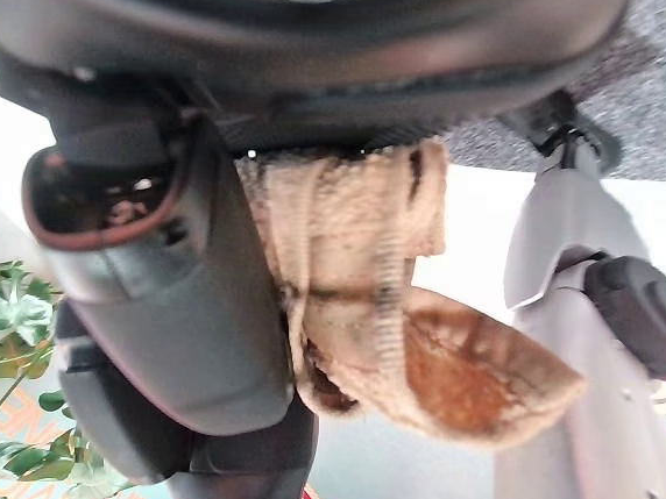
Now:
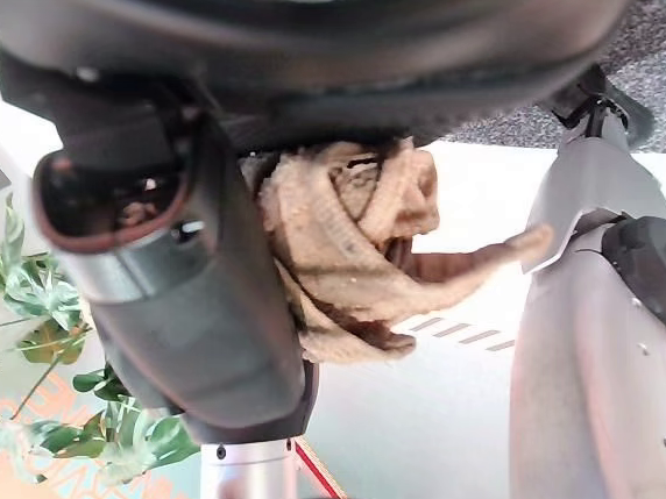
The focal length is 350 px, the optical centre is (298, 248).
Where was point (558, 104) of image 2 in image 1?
[533, 131]
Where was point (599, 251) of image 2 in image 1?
[581, 290]
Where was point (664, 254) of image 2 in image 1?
[644, 295]
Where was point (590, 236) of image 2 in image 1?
[571, 273]
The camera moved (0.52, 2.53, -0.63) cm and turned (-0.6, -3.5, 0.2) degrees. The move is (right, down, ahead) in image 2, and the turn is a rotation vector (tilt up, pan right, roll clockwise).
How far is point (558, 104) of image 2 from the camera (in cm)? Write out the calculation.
In image 1: (533, 131)
Lens distortion: small
Corrected for the turn = (533, 131) rotated by (0.6, 3.5, -0.2) degrees = (566, 121)
Disparity in y = 121 - 104 = 17 px
Pixels from centre = 121 - 248 = -127 px
Depth = (focal length * move down - pixels from centre * move ahead) / disparity = (350 * 2.53 - (-127) * (-0.63)) / 17 = (885.5 - 80.01) / 17 = 805.49 / 17 = 47.4 cm
